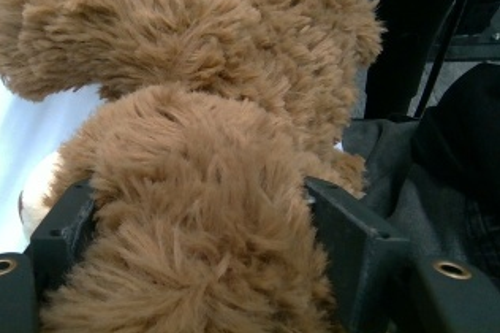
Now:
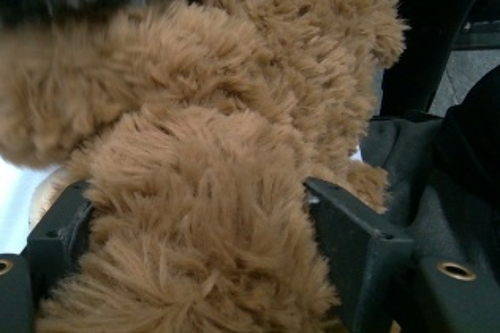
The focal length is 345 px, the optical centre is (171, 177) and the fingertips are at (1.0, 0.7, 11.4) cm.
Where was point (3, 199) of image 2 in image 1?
out of view
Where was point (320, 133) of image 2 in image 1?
[309, 117]
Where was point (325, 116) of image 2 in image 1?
[314, 101]
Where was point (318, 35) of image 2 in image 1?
[309, 25]
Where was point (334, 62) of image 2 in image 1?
[323, 52]
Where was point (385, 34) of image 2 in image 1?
[364, 34]
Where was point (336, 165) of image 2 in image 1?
[322, 150]
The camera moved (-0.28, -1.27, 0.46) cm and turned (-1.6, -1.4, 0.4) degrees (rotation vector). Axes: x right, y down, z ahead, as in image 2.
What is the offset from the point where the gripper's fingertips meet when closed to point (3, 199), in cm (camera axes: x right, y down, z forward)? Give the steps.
In image 1: out of view, so can't triangulate
Depth: about 24.2 cm
Right of the camera = (x - centre x) * depth / focal length = (3 - 171) * 24.2 / 345 = -11.8 cm
Down from the camera = (y - centre y) * depth / focal length = (199 - 177) * 24.2 / 345 = 1.5 cm
From the fingertips = (right, down, depth) - fingertips = (-11.8, 1.5, 24.2) - (1.0, 0.7, 11.4) = (-12.8, 0.8, 12.8) cm
Would the fingertips close on that exact spot? no
